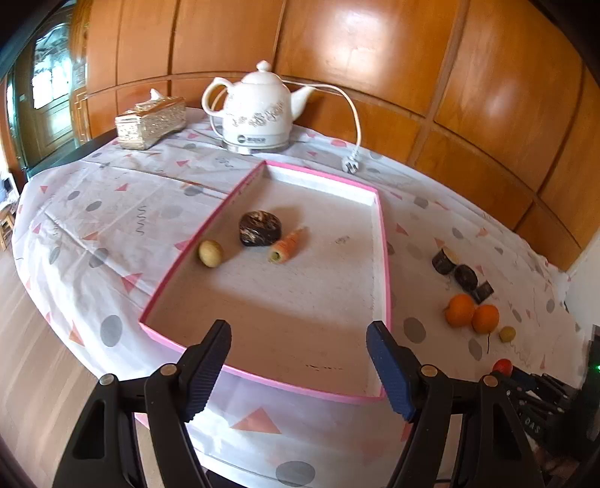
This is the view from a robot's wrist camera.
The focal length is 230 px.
Query: what's the real distance the oranges at pixel (460, 310) to the pink tray at pixel (383, 264)
Result: Around 10.9 cm
Query: Tell me the distance from the camera to the tissue box at pixel (150, 118).
Result: Around 36.9 cm
Query: The pink tray at pixel (383, 264) and the white kettle at pixel (261, 109): which of them is farther from the lens?
Result: The white kettle
Query: What is the depth value of the carrot at pixel (287, 246)?
Result: Around 22.7 cm
Query: Say which is nearer to the lens: the small yellow fruit at pixel (211, 253) or the surface at (404, 109).
Result: The small yellow fruit at pixel (211, 253)
Query: Find how much deeper the surface at (144, 126) is than the oranges at pixel (460, 310) in this image.
Result: Around 16.0 cm
Query: How far are the carrot at pixel (287, 246) and the surface at (413, 298) from each other?
Result: Around 15.5 cm
Query: how far away is the surface at (116, 319) from the white kettle at pixel (261, 109)
Result: Around 39.8 cm
